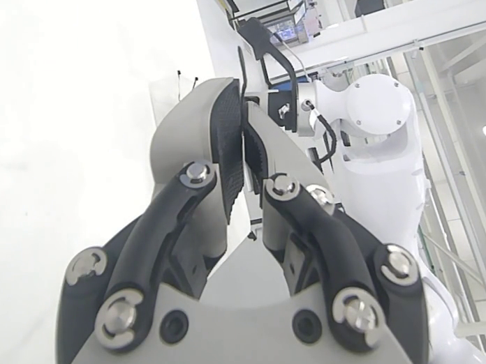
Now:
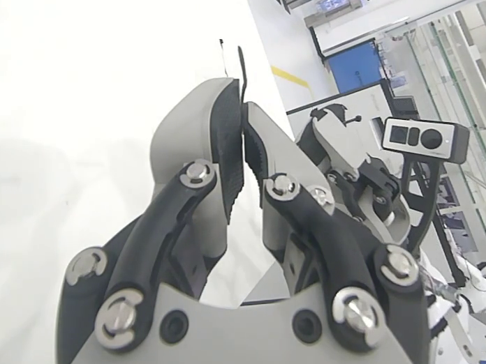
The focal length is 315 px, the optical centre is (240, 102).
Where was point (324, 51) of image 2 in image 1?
[271, 79]
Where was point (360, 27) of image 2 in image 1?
[306, 60]
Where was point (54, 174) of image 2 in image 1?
[18, 187]
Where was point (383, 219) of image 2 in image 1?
hidden
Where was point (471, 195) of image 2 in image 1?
hidden
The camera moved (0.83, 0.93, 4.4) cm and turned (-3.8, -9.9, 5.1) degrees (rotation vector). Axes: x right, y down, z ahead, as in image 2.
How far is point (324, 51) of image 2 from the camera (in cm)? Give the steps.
Match in image 1: (271, 79)
Lens distortion: small
With the camera's turn undone = (271, 79) rotated by (3.8, 9.9, -5.1) degrees = (325, 51)
Parallax in x = 325 - 324 = 1 px, too small to triangulate
Depth by eye ≈ 428.7 cm
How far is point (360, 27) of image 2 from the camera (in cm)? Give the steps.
Match in image 1: (306, 60)
Lens distortion: small
With the camera's turn undone = (306, 60) rotated by (3.8, 9.9, -5.1) degrees = (361, 27)
Parallax in x = 361 - 360 = 1 px, too small to triangulate
Depth by eye ≈ 380.0 cm
